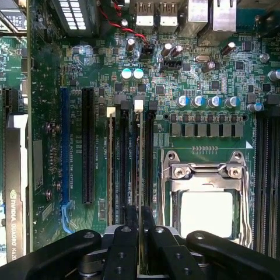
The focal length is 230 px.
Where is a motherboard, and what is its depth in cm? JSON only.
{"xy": [80, 65], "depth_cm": 18.4}
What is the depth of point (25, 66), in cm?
12.1
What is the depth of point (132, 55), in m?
0.185
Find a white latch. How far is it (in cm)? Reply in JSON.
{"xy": [138, 105], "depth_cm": 16.7}
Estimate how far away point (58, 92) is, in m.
0.162
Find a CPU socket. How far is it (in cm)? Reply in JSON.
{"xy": [208, 199], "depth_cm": 18.5}
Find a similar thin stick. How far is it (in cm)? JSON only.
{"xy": [110, 169], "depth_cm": 18.2}
